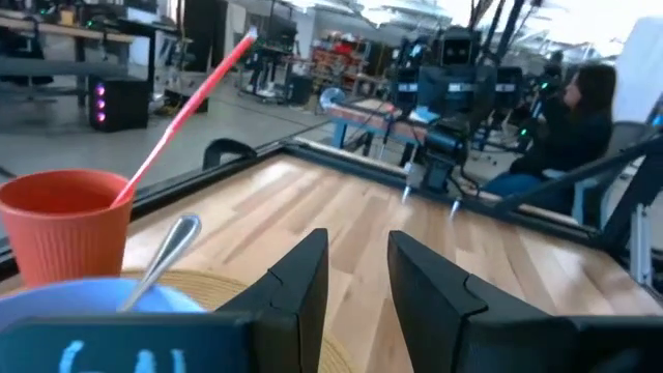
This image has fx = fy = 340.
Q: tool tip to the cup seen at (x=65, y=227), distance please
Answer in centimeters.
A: 21.2 centimeters from the fingertips.
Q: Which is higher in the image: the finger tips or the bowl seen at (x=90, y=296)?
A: In the image, the finger tips appear higher than the bowl seen at (x=90, y=296).
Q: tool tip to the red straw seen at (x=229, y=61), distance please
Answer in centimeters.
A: 21.4 centimeters from the fingertips.
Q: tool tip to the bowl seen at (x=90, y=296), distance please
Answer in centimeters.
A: 19.6 centimeters from the fingertips.
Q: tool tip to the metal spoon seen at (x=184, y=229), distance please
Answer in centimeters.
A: 18.2 centimeters from the fingertips.
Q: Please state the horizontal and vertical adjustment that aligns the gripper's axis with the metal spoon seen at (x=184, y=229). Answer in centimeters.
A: You'd move 12.0 centimeters left and 5.6 centimeters down.
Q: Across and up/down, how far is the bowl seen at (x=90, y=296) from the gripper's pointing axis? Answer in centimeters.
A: Move 16.3 centimeters left and 7.8 centimeters down.
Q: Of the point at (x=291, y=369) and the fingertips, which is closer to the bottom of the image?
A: The point at (x=291, y=369) is nearer the bottom of the image than the fingertips.
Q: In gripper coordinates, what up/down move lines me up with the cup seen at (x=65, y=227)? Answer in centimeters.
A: It's 4.1 centimeters down.
